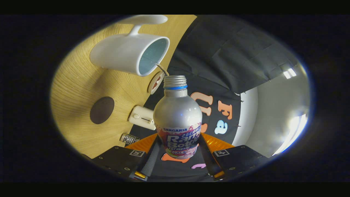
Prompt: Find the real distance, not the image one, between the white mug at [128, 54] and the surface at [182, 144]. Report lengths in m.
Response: Roughly 0.146 meters in a straight line.

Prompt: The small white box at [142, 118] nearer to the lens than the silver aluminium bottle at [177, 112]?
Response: No.

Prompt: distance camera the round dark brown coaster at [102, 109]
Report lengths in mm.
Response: I'd estimate 160 millimeters.

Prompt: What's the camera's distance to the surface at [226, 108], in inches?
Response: About 35.4 inches.

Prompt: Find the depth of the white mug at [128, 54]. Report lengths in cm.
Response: I'd estimate 8.0 centimeters.

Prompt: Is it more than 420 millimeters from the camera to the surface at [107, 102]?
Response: No.

